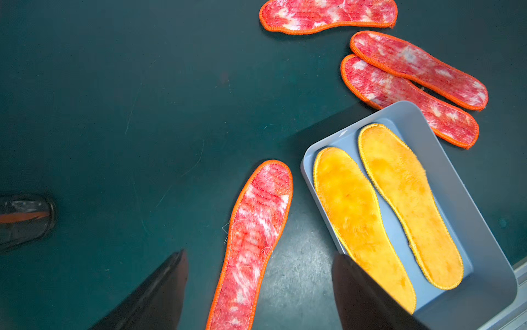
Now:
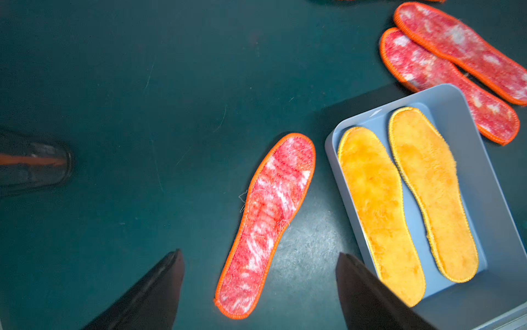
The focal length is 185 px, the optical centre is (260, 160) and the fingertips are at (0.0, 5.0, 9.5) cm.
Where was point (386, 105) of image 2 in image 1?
[354, 124]
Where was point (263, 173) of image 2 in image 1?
[243, 202]
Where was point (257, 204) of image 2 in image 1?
[239, 234]
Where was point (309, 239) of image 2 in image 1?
[295, 263]
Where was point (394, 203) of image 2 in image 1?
[373, 217]
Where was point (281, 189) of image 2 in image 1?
[262, 215]
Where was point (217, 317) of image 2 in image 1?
out of view
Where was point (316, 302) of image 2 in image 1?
[309, 328]
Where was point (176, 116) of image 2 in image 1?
[155, 156]
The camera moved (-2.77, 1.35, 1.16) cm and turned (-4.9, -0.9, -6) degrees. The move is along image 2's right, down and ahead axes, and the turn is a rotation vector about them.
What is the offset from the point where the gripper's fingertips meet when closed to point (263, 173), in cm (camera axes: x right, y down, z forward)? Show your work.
Match in image 1: (243, 202)
Lens distortion: small
Without the rotation = (243, 202) rotated by (4.9, 0.9, 6) degrees = (243, 184)
Shift in x = 243 - 263 = -20 px
Pixels from centre = 243 - 260 = -17 px
Depth = (focal length * move right - pixels from centre * move ahead) / shift = (185 * (-2.77) - (-17) * 1.16) / (-20) = (-512.45 - (-19.72)) / (-20) = -492.73 / (-20) = 24.6 cm
Right of the camera = (x - centre x) * depth / focal length = (263 - 260) * 24.6 / 185 = 0.4 cm
Down from the camera = (y - centre y) * depth / focal length = (173 - 160) * 24.6 / 185 = 1.7 cm
From the fingertips = (right, down, depth) - fingertips = (0.4, 1.7, 24.6) - (0.0, 5.0, 9.5) = (0.4, -3.3, 15.1) cm
Between the fingers? no
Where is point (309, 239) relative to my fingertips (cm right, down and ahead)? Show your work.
Match in image 1: (295, 263)
Lens distortion: small
Without the rotation = (295, 263) rotated by (4.9, 0.9, 6) degrees = (287, 246)
Shift in x = 287 - 309 = -22 px
Pixels from centre = 287 - 260 = 27 px
Depth = (focal length * move right - pixels from centre * move ahead) / shift = (185 * (-2.77) - 27 * 1.16) / (-22) = (-512.45 - 31.32) / (-22) = -543.77 / (-22) = 24.7 cm
Right of the camera ≈ 6.5 cm
Down from the camera ≈ 10.0 cm
From the fingertips = (right, down, depth) - fingertips = (6.5, 10.0, 24.7) - (0.0, 5.0, 9.5) = (6.5, 5.0, 15.2) cm
Between the fingers? no
